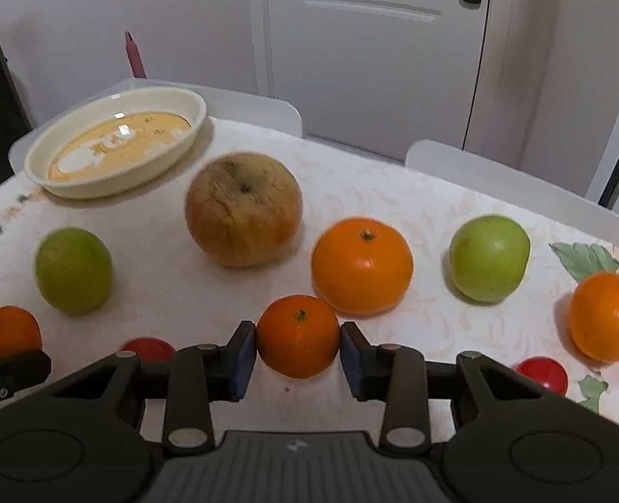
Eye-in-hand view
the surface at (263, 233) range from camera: 20.7 cm.
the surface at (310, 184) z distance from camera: 30.3 cm.
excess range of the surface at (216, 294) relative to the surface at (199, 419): 16.3 cm.
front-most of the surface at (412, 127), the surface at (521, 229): The surface at (521, 229).
